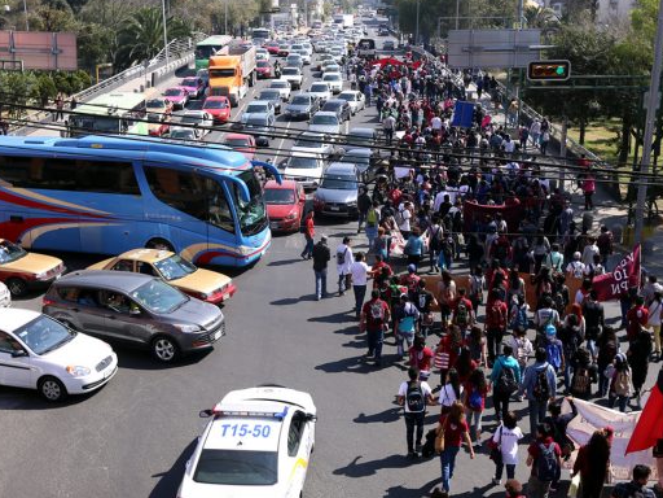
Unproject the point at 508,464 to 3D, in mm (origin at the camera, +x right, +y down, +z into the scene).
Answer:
(2291, 2794, 10969)

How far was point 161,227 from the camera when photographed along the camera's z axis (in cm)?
2146

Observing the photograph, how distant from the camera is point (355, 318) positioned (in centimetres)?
1827

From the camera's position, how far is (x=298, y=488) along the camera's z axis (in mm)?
10077

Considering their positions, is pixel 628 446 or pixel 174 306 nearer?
pixel 628 446

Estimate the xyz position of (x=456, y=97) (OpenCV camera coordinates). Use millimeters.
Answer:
(7557, -9120, 51066)

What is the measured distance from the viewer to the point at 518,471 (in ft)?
38.7

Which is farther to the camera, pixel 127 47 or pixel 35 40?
pixel 127 47

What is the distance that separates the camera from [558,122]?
42.5 m

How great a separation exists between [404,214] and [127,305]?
9639mm

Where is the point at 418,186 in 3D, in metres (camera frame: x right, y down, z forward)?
(2.76, -1.98, 26.66)

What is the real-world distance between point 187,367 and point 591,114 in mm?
22812

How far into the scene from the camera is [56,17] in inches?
2639

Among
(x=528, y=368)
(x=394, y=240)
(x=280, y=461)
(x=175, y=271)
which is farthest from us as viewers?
(x=394, y=240)

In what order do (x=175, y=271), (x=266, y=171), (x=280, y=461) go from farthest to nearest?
1. (x=266, y=171)
2. (x=175, y=271)
3. (x=280, y=461)

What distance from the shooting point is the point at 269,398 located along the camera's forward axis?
38.8ft

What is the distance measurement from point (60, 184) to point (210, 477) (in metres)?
14.1

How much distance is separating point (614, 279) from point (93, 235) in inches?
507

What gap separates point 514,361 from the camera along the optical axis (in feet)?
40.7

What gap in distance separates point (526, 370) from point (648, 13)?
24.6 m

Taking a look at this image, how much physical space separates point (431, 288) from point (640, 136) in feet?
65.9

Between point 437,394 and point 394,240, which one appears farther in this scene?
point 394,240

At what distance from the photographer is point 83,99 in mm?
48651
